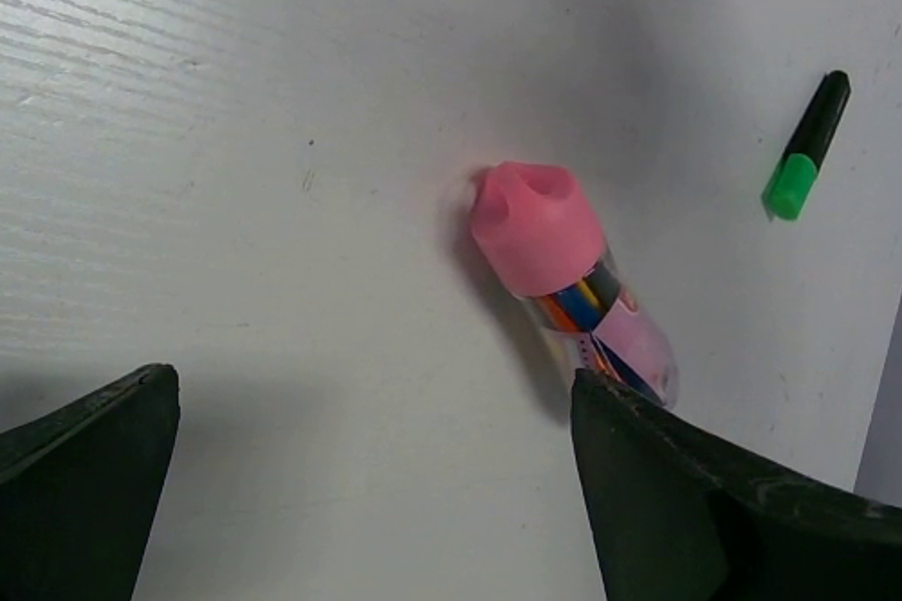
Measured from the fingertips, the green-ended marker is 383 mm away.
